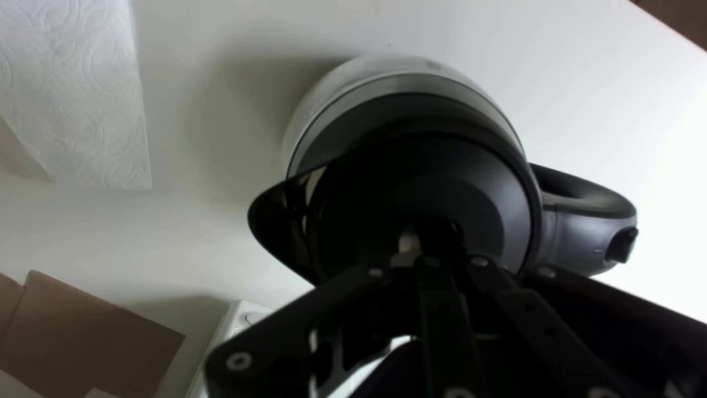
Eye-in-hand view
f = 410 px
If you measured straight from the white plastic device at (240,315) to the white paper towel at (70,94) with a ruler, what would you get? It comes to 24.3cm.
